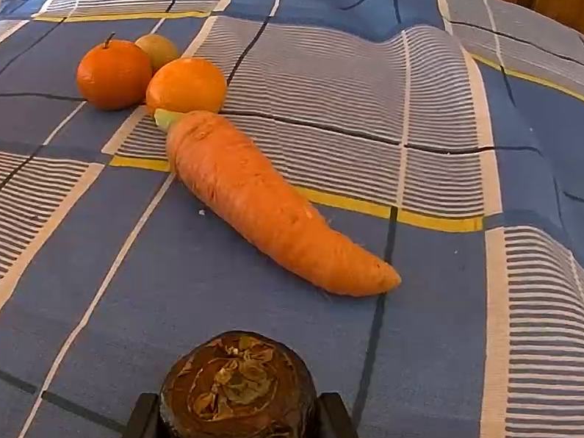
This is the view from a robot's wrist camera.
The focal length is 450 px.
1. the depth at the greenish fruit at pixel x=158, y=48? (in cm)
~22.5 centimetres
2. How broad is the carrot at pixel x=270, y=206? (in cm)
~2.4 centimetres
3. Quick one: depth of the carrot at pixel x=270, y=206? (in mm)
~149 millimetres
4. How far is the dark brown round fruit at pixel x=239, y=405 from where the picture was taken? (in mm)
~106 millimetres
